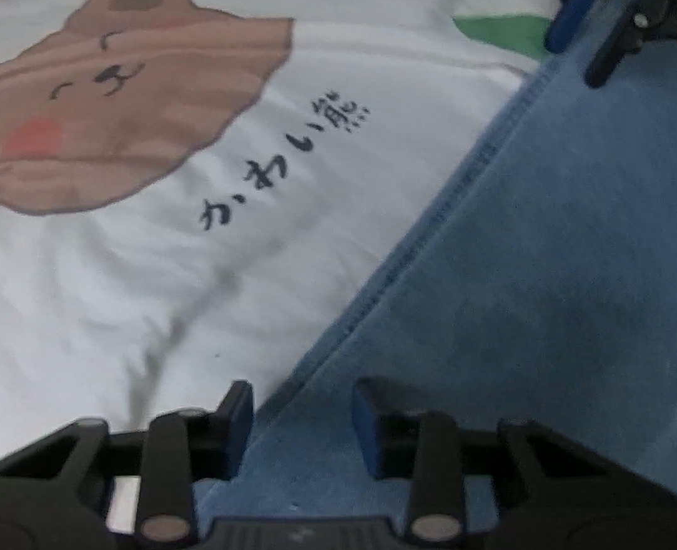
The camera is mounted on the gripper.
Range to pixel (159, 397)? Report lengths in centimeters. 16.6 cm
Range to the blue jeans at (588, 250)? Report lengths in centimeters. 18.3 cm
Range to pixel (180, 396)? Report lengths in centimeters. 16.7 cm
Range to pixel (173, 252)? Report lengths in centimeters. 18.4 cm
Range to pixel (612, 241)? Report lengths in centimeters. 18.5 cm
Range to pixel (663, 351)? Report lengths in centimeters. 17.4 cm
